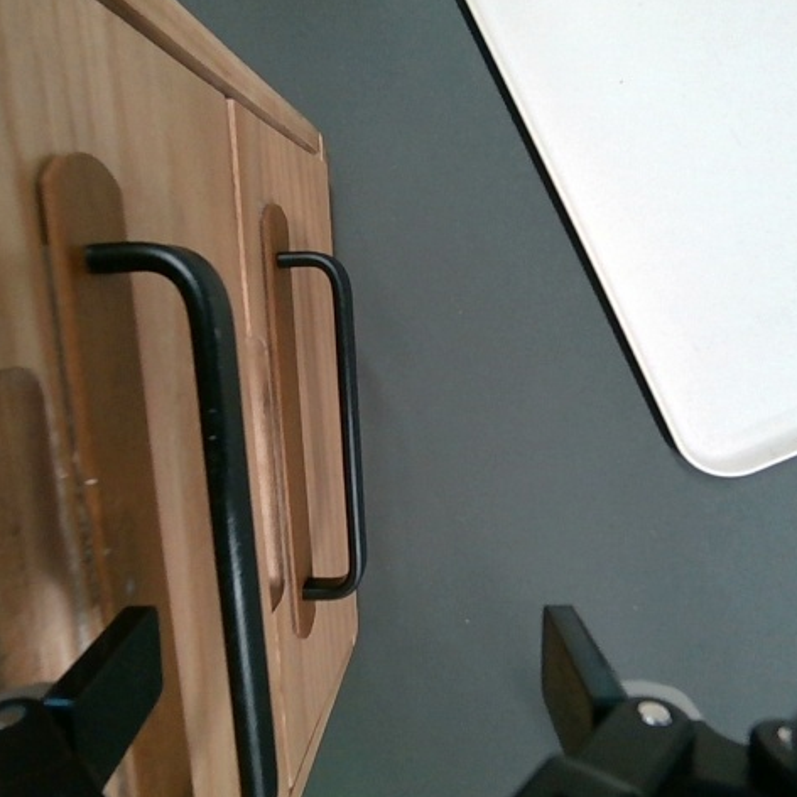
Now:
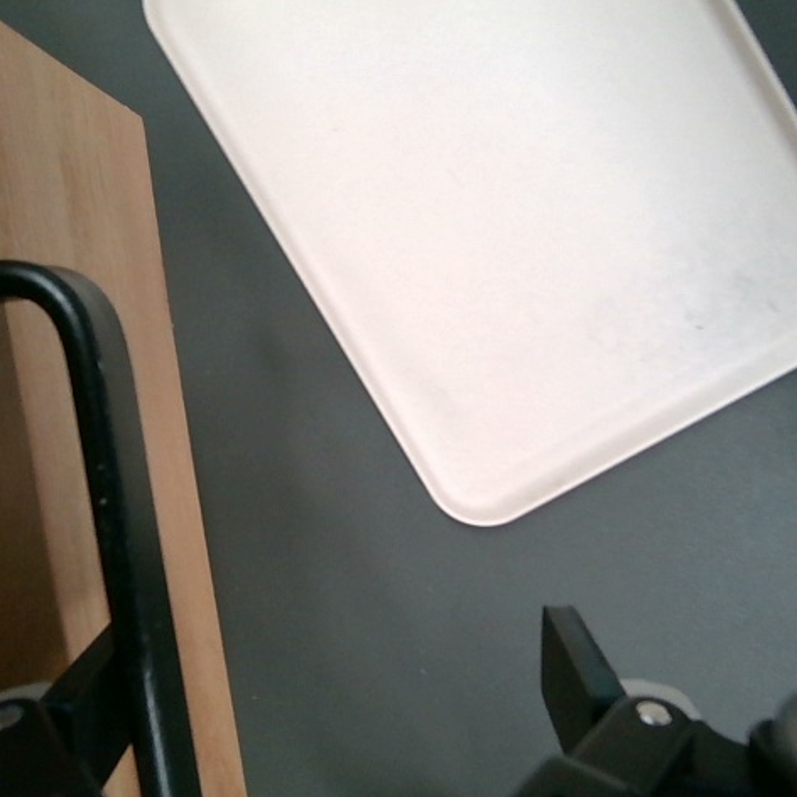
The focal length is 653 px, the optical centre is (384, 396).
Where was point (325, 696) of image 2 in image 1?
[538, 624]
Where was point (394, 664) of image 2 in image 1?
[610, 599]
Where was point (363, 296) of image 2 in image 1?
[631, 249]
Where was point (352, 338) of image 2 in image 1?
[614, 289]
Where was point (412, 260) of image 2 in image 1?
[685, 218]
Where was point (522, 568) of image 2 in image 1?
[750, 519]
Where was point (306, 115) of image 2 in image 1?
[596, 66]
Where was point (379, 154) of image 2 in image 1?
[665, 110]
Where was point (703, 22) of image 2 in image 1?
out of view
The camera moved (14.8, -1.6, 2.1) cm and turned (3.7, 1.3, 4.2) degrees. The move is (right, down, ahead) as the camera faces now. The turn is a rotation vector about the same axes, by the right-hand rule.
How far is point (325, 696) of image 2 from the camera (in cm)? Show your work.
Match in image 1: (538, 624)
Lens distortion: small
With the camera's turn undone = (538, 624) rotated by (-3.7, -1.3, -4.2) degrees = (544, 659)
Parallax in x = 544 − 325 = 219 px
Pixels from centre = 544 − 384 = 160 px
Depth = (focal length × move right − pixels from centre × move ahead) ÷ parallax = (653 × 14.8 − 160 × 2.1) ÷ 219 = (9664.4 − 336) ÷ 219 = 9328.4 ÷ 219 = 42.6 cm
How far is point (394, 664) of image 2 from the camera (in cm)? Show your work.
Match in image 1: (610, 599)
Lens distortion: small
With the camera's turn undone = (610, 599) rotated by (-3.7, -1.3, -4.2) degrees = (614, 627)
Parallax in x = 614 − 394 = 220 px
Pixels from centre = 614 − 384 = 230 px
Depth = (focal length × move right − pixels from centre × move ahead) ÷ parallax = (653 × 14.8 − 230 × 2.1) ÷ 220 = (9664.4 − 483) ÷ 220 = 9181.4 ÷ 220 = 41.7 cm
